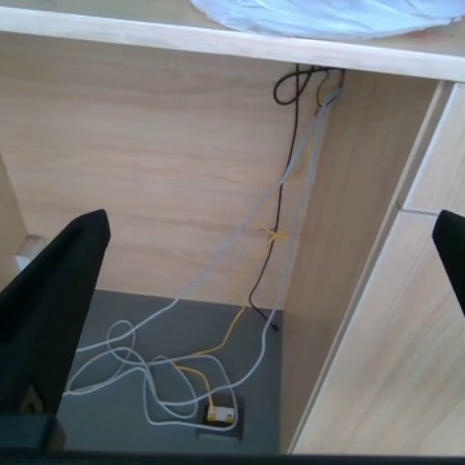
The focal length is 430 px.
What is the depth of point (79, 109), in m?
0.90
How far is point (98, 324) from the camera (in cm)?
120.4
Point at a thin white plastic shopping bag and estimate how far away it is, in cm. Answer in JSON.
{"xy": [297, 18], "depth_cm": 30.7}
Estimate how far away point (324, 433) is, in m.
0.77
